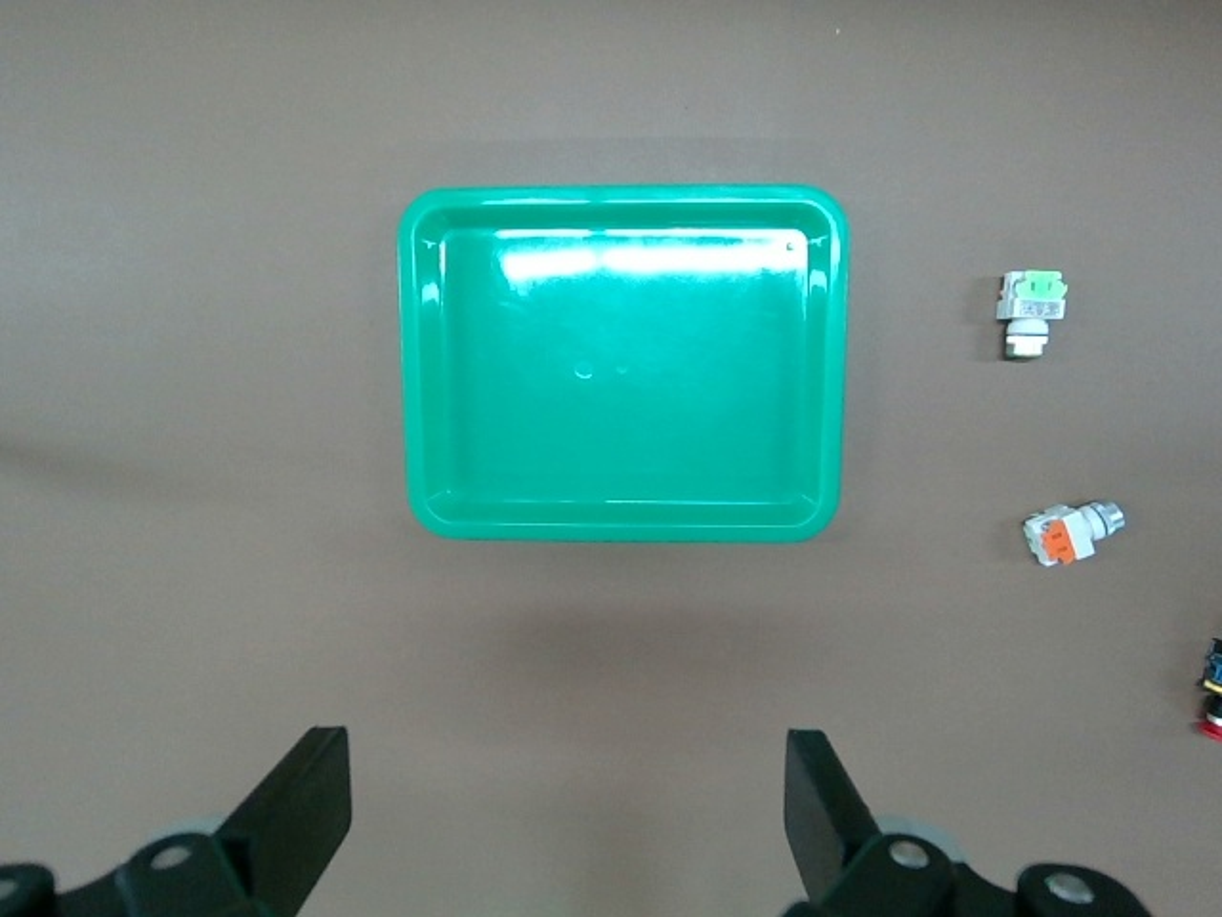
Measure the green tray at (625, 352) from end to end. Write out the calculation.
True size ≈ 33.0 cm
Opposite edges: (403, 363), (842, 363)
Size in pixels = 842 - 403 = 439 px
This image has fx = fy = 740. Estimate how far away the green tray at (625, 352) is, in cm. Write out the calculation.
Depth = focal length · true size / size in pixels = 740 · 33.0 / 439 = 55.6 cm
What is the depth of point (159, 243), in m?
0.58
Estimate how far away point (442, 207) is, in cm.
54.7
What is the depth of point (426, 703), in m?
0.63
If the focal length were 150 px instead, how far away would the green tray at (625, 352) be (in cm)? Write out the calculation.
Depth = focal length · true size / size in pixels = 150 · 33.0 / 439 = 11.3 cm
